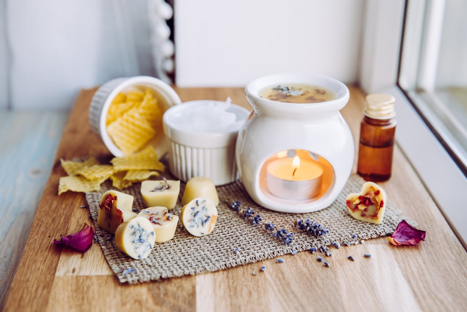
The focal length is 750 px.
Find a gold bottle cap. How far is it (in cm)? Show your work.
Pixel: (380, 106)
Opposite edges: (365, 105), (393, 107)
Apparent span = √((393 − 365)² + (107 − 105)²) = 28 px
True span ≈ 2.0 cm
Distance = focal length × true span ÷ apparent span = 750 × 2.0 ÷ 28 = 53.6 cm
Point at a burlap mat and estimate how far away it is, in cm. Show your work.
Pixel: (235, 235)
Opposite edges: (104, 252), (398, 217)
Apparent span = √((398 − 104)² + (252 − 217)²) = 296 px
True span ≈ 19.0 cm
Distance = focal length × true span ÷ apparent span = 750 × 19.0 ÷ 296 = 48.1 cm
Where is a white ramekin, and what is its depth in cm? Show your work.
Pixel: (120, 87)
Opposite edges: (89, 119), (176, 93)
Apparent span = √((176 − 89)² + (119 − 93)²) = 91 px
True span ≈ 6.8 cm
Distance = focal length × true span ÷ apparent span = 750 × 6.8 ÷ 91 = 56.0 cm
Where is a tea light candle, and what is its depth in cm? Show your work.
Pixel: (294, 178)
Opposite edges: (266, 176), (321, 180)
Apparent span = √((321 − 266)² + (180 − 176)²) = 55 px
True span ≈ 3.8 cm
Distance = focal length × true span ÷ apparent span = 750 × 3.8 ÷ 55 = 51.8 cm
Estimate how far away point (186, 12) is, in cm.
70.9
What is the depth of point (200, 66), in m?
0.738
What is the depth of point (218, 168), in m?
0.540
